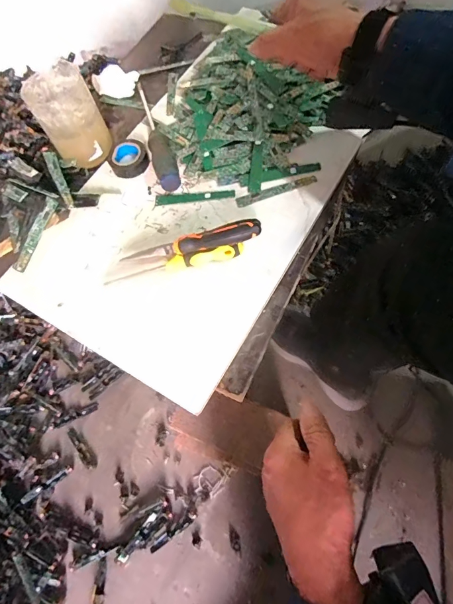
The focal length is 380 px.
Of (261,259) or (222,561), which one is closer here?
(261,259)

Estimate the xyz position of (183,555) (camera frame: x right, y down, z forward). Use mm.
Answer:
(-76, 450, 668)

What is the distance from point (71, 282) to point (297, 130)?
32.6cm

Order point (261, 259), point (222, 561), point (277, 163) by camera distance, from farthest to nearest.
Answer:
point (222, 561) → point (277, 163) → point (261, 259)

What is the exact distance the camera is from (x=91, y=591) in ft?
2.158

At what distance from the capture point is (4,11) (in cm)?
100.9

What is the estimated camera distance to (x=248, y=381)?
1.213 ft

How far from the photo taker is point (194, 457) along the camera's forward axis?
0.743 m

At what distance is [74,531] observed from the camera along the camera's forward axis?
701 millimetres

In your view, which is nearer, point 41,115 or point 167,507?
point 41,115

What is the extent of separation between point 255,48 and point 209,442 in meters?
0.590

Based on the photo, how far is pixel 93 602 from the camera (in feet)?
2.137

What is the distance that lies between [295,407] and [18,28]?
4.084 ft

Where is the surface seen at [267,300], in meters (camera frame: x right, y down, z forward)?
(0.044, -0.002, 0.400)

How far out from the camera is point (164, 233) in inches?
17.40

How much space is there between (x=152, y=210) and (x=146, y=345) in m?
0.175

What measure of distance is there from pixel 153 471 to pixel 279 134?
2.109ft

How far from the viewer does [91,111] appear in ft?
1.505

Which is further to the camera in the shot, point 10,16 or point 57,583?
point 10,16

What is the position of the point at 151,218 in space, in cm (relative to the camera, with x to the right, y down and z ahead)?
(-9.0, -10.1, 45.4)

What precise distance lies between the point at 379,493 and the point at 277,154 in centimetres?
60.6

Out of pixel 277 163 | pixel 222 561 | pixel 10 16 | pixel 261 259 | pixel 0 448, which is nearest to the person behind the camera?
pixel 261 259

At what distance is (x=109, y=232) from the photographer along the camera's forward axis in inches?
17.77
